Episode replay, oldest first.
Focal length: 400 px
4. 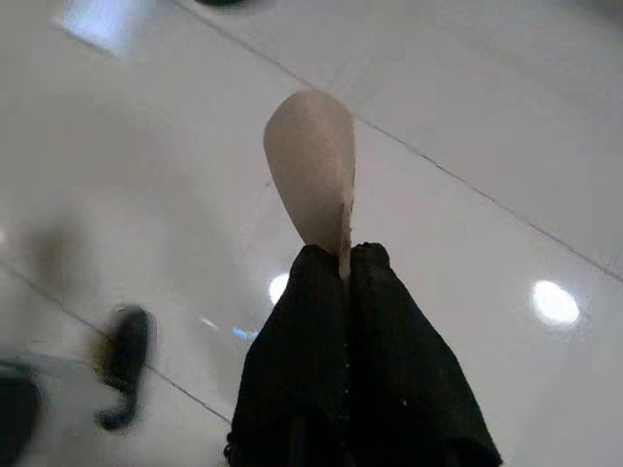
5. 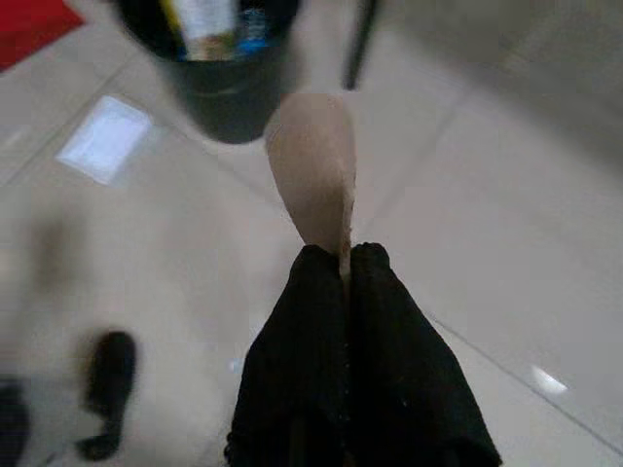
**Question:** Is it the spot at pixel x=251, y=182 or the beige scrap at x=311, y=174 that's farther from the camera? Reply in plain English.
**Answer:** Farther: the spot at pixel x=251, y=182

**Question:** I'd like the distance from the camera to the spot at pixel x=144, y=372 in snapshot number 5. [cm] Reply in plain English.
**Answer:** It's roughly 62.1 cm from the lens.

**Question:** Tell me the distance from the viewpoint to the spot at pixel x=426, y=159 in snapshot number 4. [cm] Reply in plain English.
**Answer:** Looks like 71.7 cm.

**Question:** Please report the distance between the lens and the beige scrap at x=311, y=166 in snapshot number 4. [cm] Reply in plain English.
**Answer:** It's about 10.0 cm away.

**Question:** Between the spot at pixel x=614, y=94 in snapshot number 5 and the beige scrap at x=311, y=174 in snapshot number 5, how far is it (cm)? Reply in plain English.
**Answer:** Around 105.6 cm.

